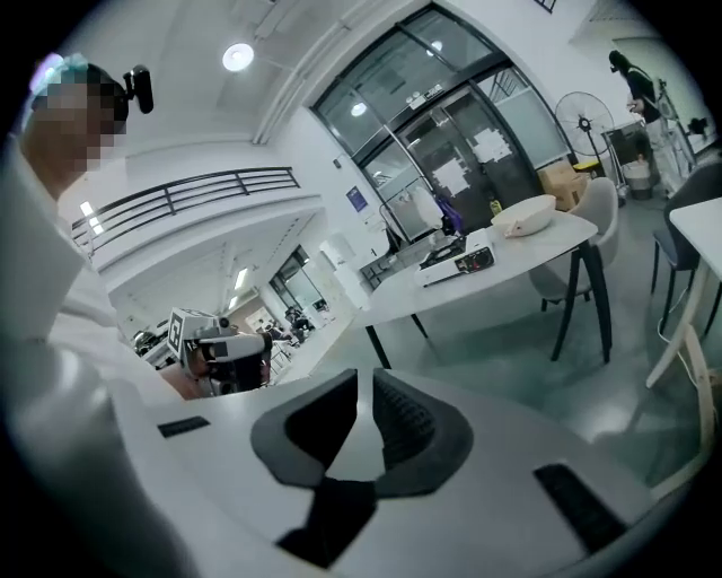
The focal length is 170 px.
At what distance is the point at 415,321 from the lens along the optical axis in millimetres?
1429

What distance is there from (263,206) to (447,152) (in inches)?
123.26

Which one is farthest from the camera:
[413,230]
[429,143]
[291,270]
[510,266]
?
[291,270]

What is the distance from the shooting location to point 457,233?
2.406 meters

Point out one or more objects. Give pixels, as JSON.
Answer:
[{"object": "pan", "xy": [526, 215]}]

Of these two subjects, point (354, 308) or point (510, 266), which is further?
point (354, 308)

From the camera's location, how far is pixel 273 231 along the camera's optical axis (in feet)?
11.692

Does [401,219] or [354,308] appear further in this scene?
[354,308]

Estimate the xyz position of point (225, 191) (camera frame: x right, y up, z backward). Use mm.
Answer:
(-2251, 1564, -2045)

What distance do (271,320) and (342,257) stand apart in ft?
10.848

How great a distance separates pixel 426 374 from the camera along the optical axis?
1.168 m

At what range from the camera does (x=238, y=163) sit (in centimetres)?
235.2

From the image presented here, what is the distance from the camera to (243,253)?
3.384m

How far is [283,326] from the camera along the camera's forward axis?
4.945 metres

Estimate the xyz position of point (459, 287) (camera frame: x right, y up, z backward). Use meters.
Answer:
(0.324, 0.005, -0.542)

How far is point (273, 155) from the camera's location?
9.948 ft

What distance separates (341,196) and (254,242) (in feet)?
7.046

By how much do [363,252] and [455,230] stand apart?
1.802m
